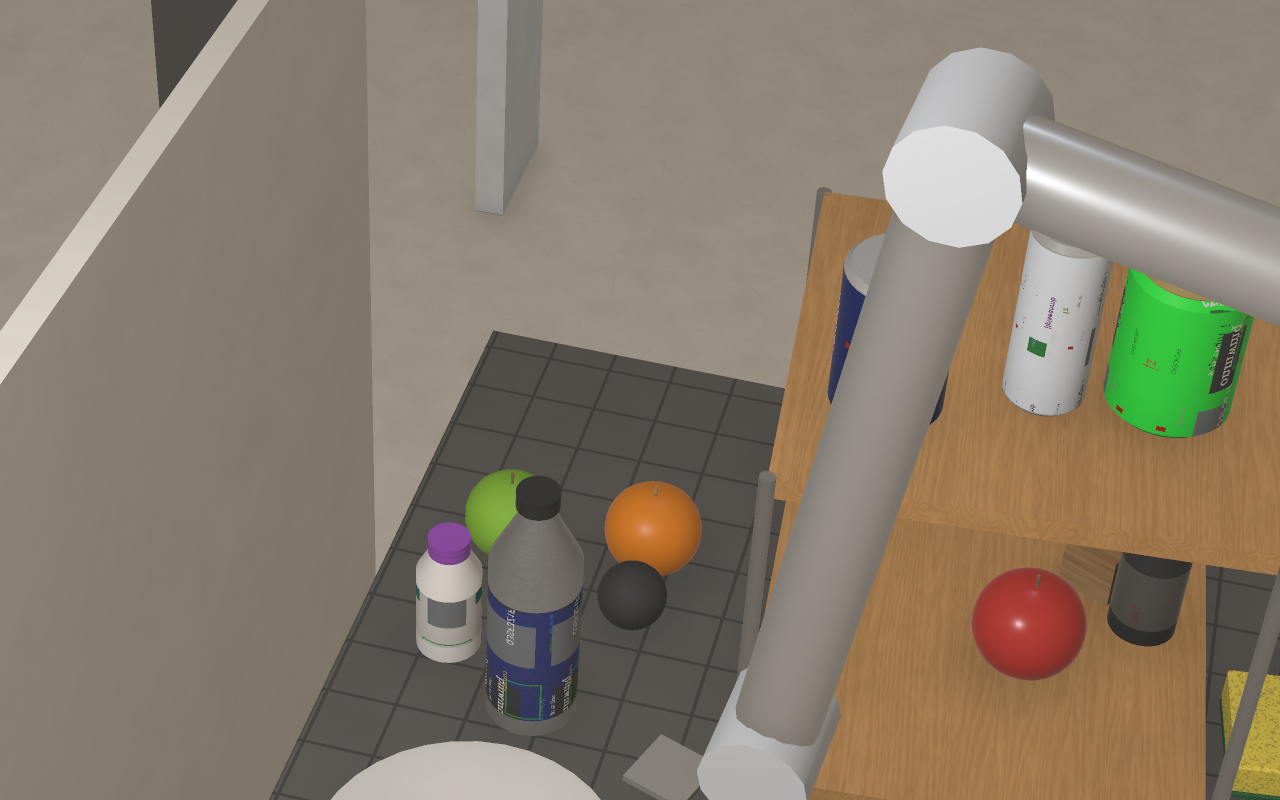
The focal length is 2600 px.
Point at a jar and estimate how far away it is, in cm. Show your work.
Position in the image: (1174, 359)
Edge pixels: (1112, 344), (1238, 376)
Apparent size = √((1238 - 1112)² + (376 - 344)²) = 130 px
True size ≈ 8.0 cm
Depth = focal length × true size / apparent size = 2600 × 8.0 / 130 = 160.0 cm
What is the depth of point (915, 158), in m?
1.246
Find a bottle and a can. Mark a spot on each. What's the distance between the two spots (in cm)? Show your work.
Bottle: pixel (534, 615), depth ≈ 174.3 cm
Can: pixel (1055, 326), depth ≈ 161.0 cm
Offset in the image plane ≈ 37.8 cm
Depth offset = 174.3 - 161.0 = 13.3 cm
Total distance = √(offset in the image plane² + depth offset²) = √(37.8² + 13.3²) = 40.1 cm
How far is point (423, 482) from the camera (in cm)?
201.5
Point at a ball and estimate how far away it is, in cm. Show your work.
Position in the image: (632, 595)
Edge pixels: (607, 619), (656, 570)
Apparent size = √((656 - 607)² + (619 - 570)²) = 69 px
True size ≈ 5.0 cm
Depth = focal length × true size / apparent size = 2600 × 5.0 / 69 = 188.4 cm
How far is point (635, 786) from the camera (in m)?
1.787
